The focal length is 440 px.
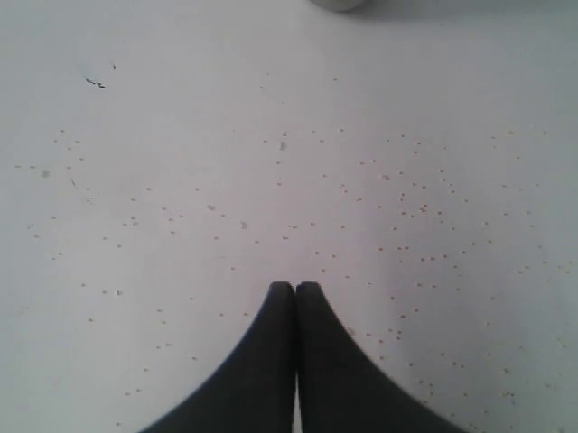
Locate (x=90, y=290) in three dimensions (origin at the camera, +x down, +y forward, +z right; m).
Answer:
(0.055, 0.262, -0.115)

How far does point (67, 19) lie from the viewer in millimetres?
309

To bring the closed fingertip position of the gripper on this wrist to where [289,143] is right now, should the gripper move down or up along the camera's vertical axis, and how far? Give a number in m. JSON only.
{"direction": "up", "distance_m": 0.067}

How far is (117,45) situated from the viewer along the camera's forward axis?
306 millimetres

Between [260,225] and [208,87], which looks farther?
[208,87]

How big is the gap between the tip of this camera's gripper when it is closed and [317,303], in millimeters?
20

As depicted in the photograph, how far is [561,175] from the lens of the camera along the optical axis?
0.994 ft

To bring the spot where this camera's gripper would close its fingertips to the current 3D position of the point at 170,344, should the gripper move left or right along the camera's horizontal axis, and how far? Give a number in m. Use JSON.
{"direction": "left", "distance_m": 0.069}

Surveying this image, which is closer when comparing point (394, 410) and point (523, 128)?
point (394, 410)

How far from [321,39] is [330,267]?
0.533ft

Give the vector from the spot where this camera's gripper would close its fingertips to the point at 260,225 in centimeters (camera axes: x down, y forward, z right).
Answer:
(-1.4, 16.0, -1.9)

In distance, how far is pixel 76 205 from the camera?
275mm

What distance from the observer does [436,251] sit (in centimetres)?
28.3

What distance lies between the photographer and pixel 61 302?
25.9 centimetres

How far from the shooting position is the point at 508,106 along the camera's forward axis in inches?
12.39

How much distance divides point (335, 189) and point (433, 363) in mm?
120

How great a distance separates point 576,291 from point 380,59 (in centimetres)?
19.9

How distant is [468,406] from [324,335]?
0.22 m

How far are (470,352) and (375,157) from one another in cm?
13.3

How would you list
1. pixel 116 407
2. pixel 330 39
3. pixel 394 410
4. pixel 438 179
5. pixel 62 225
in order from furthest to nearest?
1. pixel 330 39
2. pixel 438 179
3. pixel 62 225
4. pixel 116 407
5. pixel 394 410

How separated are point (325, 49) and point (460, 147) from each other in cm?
11.6

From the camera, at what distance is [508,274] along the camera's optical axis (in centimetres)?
28.2

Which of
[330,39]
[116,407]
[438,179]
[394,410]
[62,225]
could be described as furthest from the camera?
[330,39]

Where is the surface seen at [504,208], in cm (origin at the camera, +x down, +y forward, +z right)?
(0.8, 29.4, 14.2)

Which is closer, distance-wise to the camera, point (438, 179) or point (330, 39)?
point (438, 179)

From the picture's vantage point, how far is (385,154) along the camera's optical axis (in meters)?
0.30

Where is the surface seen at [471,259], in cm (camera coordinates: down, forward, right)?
(4.0, 28.3, 11.6)
